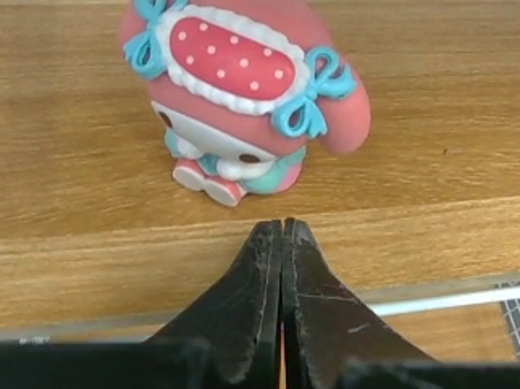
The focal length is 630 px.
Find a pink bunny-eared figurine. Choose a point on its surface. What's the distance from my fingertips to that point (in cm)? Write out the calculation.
Where the fingertips would meet: pixel (281, 237), depth ≈ 14.9 cm
Pink bunny-eared figurine: pixel (249, 81), depth ≈ 12.2 cm
Ahead = object depth - fingertip depth = 12.2 - 14.9 = -2.7 cm
Right of the fingertips ≈ -0.6 cm
Down from the fingertips ≈ -3.4 cm
Total distance = sqrt(ahead^2 + right^2 + down^2) = sqrt((-2.7)^2 + (-0.6)^2 + (-3.4)^2) = 4.4 cm
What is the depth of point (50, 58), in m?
0.178
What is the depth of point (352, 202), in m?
0.170
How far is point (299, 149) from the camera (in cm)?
15.1
